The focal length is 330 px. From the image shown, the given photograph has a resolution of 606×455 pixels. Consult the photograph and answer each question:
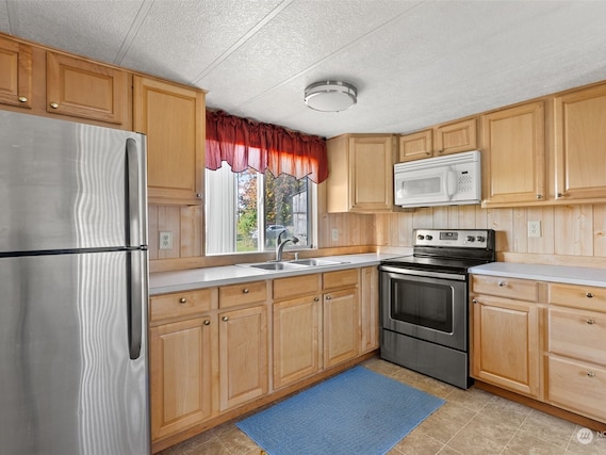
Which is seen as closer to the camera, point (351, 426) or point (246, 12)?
point (246, 12)

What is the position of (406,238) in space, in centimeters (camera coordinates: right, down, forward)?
(109, 11, 338)

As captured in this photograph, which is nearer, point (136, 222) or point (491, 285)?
point (136, 222)

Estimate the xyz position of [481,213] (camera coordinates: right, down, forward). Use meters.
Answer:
(1.58, -0.12, 2.83)

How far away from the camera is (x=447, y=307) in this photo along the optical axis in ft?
7.97

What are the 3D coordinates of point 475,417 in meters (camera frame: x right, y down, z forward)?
(1.09, 1.20, 2.02)

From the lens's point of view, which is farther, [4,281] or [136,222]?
[136,222]

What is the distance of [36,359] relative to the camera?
1249 mm

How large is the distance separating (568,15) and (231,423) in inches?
108

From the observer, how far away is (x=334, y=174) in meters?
3.30

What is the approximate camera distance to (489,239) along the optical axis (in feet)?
8.78

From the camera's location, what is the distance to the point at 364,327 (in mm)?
2798

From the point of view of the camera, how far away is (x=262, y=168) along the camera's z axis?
281 cm

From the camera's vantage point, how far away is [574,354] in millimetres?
1883

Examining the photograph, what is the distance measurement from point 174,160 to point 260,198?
98 centimetres

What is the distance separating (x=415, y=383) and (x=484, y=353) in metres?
0.55

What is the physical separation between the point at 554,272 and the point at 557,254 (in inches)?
15.7

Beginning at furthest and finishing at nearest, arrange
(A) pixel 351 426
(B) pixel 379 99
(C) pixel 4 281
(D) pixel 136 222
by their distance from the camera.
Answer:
(B) pixel 379 99 → (A) pixel 351 426 → (D) pixel 136 222 → (C) pixel 4 281

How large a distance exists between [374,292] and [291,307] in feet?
3.05

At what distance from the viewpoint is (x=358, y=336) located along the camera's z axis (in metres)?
2.75

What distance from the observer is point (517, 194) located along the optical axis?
7.77 ft

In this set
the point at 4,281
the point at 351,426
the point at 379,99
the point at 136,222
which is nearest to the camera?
the point at 4,281

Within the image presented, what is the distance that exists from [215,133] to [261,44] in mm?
1040
